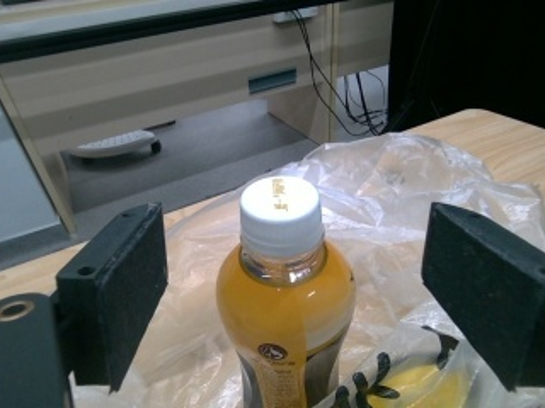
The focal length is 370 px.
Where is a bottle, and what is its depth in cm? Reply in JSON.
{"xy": [286, 284], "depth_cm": 13.8}
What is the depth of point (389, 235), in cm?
21.8
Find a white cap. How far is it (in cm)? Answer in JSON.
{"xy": [281, 223], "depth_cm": 12.5}
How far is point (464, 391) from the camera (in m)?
0.151
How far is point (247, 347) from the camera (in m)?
0.147
